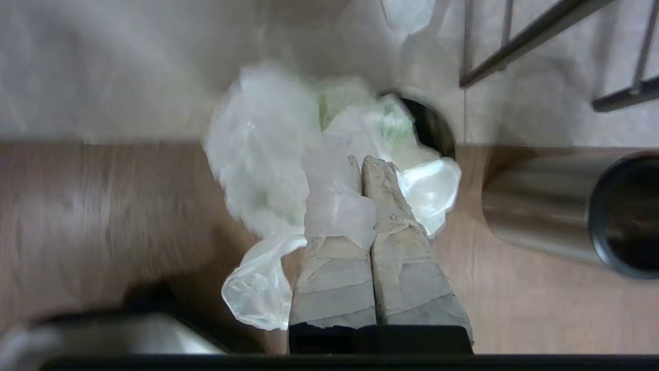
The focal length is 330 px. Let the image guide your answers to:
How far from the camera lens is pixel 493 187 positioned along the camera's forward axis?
2.654 ft

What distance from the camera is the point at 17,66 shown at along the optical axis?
75.2cm

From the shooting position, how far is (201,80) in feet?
2.551

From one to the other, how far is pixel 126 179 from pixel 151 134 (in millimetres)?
118

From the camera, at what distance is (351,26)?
0.806 meters

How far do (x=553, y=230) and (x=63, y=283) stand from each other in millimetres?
1053

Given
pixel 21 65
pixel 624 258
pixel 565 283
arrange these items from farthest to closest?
1. pixel 565 283
2. pixel 21 65
3. pixel 624 258

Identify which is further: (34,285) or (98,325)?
(34,285)

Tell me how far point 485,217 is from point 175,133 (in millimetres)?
787

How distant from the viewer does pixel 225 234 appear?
0.785 meters

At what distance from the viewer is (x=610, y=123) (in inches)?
34.21

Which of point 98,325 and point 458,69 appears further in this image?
point 458,69

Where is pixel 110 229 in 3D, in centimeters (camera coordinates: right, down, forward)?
(-50.8, 9.4, 77.1)

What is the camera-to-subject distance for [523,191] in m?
0.706

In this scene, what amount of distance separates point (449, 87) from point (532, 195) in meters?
0.325

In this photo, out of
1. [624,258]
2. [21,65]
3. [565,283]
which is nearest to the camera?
[624,258]

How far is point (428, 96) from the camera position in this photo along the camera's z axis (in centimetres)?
82.0

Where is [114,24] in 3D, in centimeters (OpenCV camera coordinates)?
(-49.9, -38.0, 76.5)

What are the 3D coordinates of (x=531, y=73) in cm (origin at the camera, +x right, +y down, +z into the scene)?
(51.8, -29.7, 84.6)

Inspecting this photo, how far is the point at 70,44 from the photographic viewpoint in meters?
0.759

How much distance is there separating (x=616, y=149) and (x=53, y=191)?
54.93 inches

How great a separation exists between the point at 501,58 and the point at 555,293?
0.620 m

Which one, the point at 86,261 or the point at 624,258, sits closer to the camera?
the point at 624,258
